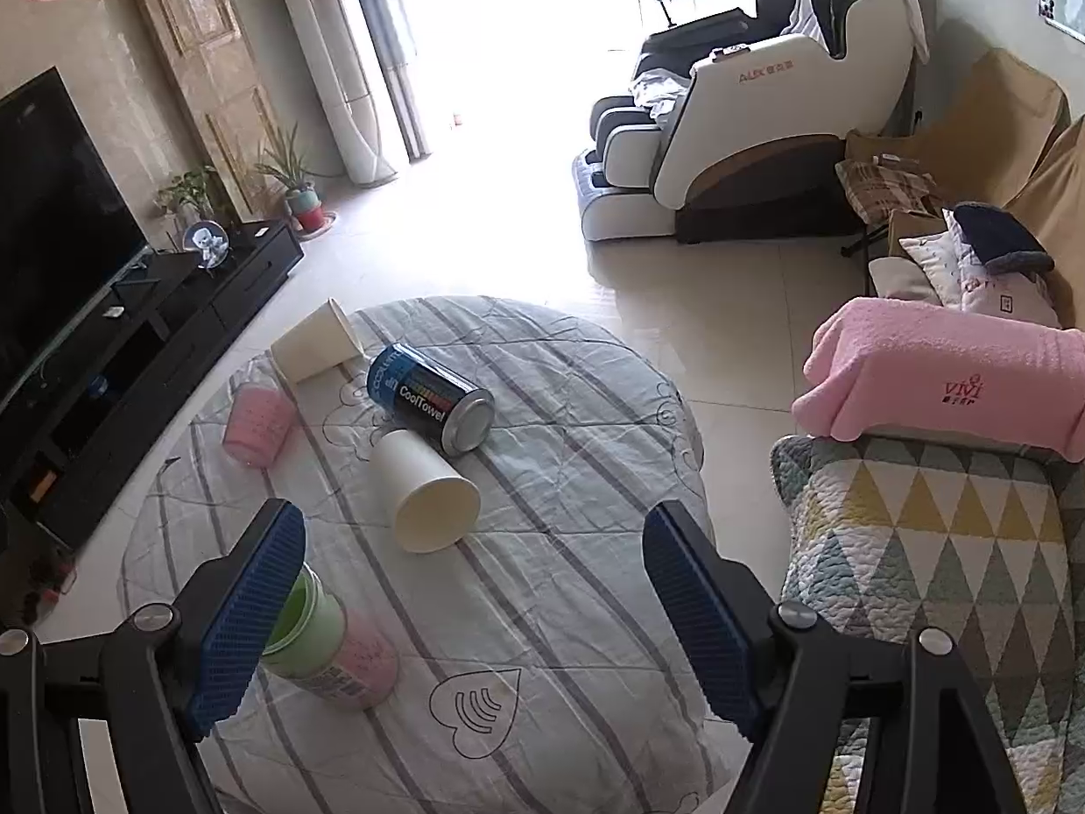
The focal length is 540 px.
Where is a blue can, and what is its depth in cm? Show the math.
Location: (419, 391)
Endpoints: (370, 366), (487, 434)
Size in the image = sqrt((487 - 370)^2 + (434 - 366)^2) = 135 px
Actual size ≈ 12.4 cm
Distance from the camera = focal length * actual size / size in the image = 540 * 12.4 / 135 = 49.6 cm
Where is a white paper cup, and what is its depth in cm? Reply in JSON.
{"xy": [434, 506], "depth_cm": 38.8}
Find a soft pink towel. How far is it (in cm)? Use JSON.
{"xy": [886, 359], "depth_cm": 60.9}
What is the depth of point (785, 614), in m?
0.073
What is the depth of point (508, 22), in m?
2.610
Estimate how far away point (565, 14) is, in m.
2.460
